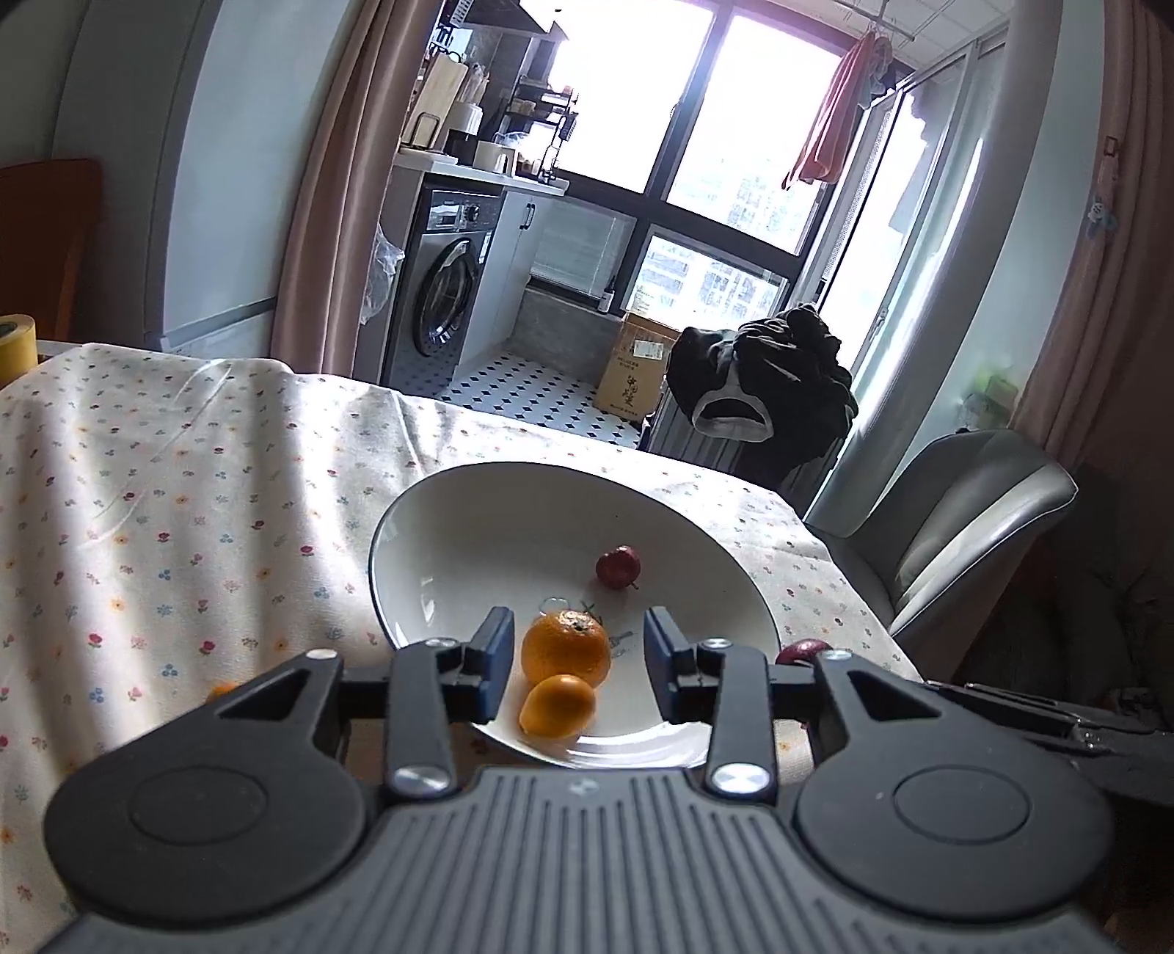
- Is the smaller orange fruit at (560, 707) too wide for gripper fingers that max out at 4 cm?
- No.
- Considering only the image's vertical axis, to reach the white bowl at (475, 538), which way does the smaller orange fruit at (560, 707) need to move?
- Up.
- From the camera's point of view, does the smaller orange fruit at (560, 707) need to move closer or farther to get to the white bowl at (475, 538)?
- Farther.
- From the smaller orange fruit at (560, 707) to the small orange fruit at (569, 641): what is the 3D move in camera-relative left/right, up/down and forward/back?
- 0.3 cm to the right; 1.8 cm up; 3.1 cm forward.
